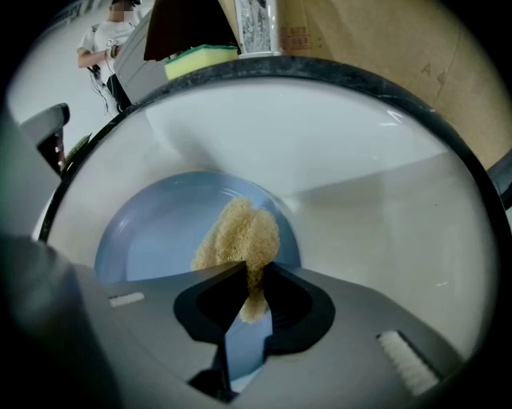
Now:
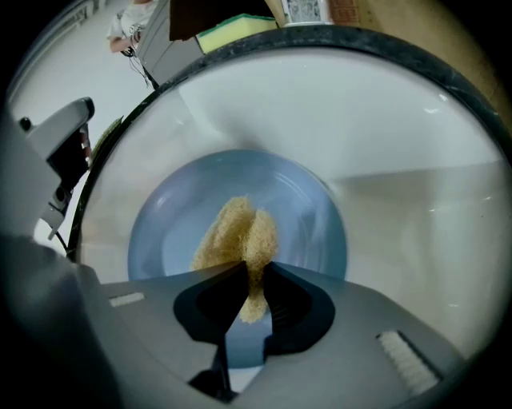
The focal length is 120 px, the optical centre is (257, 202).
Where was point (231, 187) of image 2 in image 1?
[190, 208]
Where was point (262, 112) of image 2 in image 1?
[216, 136]
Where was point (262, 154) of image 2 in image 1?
[219, 175]
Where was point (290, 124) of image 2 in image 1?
[240, 146]
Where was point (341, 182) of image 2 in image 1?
[294, 196]
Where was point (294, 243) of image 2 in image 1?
hidden
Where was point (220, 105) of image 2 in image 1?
[180, 129]
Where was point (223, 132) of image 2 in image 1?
[183, 154]
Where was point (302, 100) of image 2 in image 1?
[247, 125]
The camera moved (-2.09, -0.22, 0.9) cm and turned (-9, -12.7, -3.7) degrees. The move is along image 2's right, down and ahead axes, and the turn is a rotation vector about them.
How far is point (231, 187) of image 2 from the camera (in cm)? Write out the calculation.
Match in image 1: (190, 208)
Lens distortion: small
Without the rotation = (190, 208) rotated by (9, 12.7, 3.7) degrees = (222, 186)
Parallax in x = 222 - 231 = -9 px, too small to triangulate
Depth ≈ 16.6 cm
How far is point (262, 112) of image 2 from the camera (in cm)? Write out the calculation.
Match in image 1: (216, 136)
Lens distortion: too large to triangulate
Depth ≈ 11.5 cm
